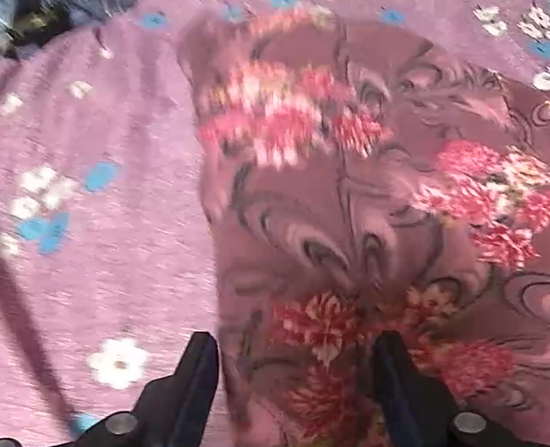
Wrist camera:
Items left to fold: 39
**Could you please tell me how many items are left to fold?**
There are 39 items left to fold.

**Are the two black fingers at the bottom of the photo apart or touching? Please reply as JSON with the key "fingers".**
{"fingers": "apart"}

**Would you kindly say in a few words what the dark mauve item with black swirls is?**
A piece of flowered fabric

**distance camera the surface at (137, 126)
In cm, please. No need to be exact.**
26 cm

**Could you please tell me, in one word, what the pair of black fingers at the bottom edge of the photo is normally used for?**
Gripping

